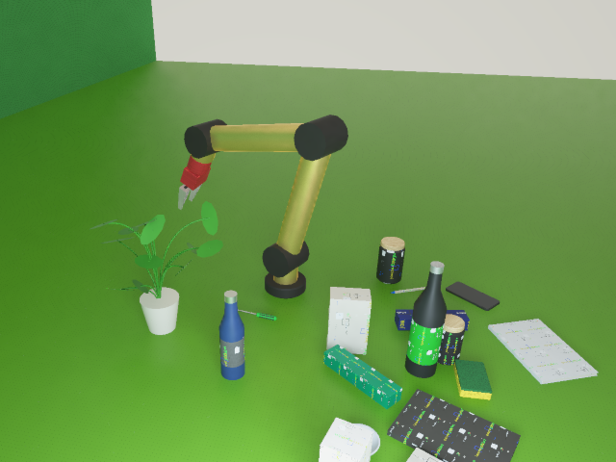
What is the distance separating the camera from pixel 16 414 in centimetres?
115.9

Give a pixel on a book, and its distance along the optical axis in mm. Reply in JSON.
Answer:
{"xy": [451, 432], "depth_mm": 1171}

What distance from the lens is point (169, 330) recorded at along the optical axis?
57.00 inches

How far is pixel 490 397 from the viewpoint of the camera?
128.2cm

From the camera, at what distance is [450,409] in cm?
123.2

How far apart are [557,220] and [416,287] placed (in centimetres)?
85.8

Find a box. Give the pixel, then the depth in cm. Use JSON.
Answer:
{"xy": [363, 376], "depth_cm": 127.9}

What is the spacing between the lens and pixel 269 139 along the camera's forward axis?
145.7 cm

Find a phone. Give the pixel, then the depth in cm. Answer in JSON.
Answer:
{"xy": [473, 295], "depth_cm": 167.6}

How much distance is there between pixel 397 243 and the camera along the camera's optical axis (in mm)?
1696

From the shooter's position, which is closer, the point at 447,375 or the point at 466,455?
the point at 466,455

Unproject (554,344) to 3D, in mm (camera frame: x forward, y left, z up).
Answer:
(1475, -656, -301)

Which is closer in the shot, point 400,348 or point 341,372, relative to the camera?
point 341,372

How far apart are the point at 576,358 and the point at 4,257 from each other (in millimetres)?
1790

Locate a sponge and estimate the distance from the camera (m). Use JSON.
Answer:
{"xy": [472, 379], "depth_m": 1.307}

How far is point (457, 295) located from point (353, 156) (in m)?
1.375

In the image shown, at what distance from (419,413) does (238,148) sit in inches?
33.61

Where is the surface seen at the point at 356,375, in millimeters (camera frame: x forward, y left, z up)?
(1285, -115, -345)

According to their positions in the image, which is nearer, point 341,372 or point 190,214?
point 341,372

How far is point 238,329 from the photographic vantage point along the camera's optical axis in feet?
4.072

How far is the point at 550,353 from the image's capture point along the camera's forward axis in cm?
143.7
